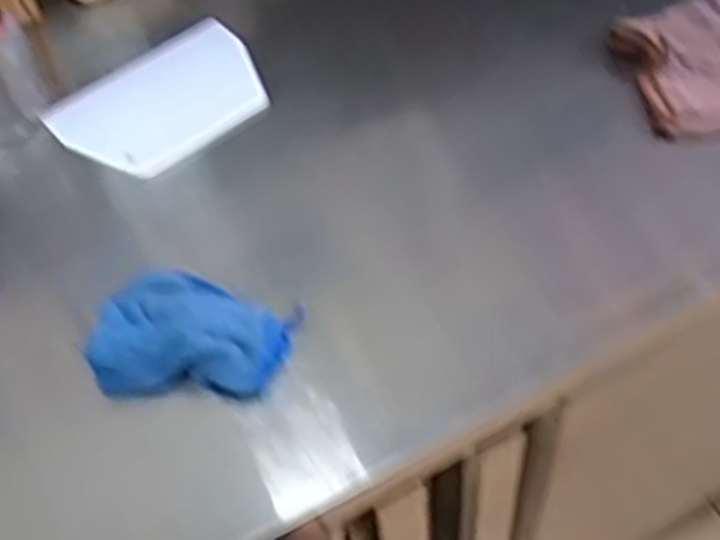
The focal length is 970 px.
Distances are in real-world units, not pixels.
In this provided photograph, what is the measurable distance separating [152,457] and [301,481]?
0.911 feet

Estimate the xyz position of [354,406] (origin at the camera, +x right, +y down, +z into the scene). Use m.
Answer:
(-0.008, 0.218, 1.566)

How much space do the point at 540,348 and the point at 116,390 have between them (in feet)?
3.191

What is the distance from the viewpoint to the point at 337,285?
1.480 metres

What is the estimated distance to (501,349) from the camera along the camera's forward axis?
1565 mm

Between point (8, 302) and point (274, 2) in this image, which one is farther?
point (8, 302)

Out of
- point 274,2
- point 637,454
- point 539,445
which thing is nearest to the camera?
point 539,445

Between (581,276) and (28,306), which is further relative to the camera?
(581,276)

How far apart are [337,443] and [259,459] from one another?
13.1 centimetres

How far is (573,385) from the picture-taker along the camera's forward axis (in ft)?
5.056

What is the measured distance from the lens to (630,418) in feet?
5.000

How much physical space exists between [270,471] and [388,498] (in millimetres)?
818

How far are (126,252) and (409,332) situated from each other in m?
0.465

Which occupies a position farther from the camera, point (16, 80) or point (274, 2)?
point (274, 2)

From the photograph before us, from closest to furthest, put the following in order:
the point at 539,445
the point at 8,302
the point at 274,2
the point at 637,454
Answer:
the point at 539,445, the point at 274,2, the point at 8,302, the point at 637,454

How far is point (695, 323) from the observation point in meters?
1.533

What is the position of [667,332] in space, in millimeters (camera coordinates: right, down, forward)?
(490, 99, 1544)

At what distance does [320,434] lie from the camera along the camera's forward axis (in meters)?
1.574

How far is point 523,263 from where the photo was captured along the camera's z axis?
1527mm

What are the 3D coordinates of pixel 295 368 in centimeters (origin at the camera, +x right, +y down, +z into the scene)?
(-10.1, 15.4, 153.0)

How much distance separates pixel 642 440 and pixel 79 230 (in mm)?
902

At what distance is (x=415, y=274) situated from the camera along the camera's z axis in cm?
150.9

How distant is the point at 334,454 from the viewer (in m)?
1.586
